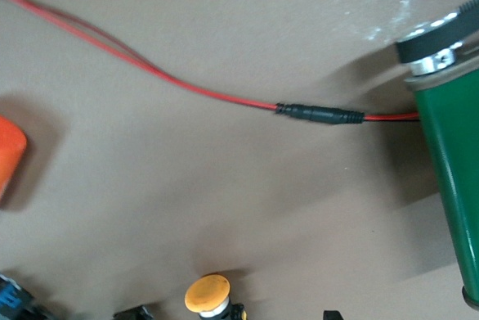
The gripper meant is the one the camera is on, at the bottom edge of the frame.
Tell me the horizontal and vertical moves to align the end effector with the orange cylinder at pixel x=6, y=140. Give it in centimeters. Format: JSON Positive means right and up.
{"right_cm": -15.3, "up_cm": 9.7}
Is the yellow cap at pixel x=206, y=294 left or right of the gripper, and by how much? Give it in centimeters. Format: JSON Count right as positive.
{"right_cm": -2.7}
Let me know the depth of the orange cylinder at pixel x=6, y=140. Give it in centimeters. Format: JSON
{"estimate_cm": 20.8}
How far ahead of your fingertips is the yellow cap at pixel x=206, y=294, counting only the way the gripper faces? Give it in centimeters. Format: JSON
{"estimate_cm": 9.1}
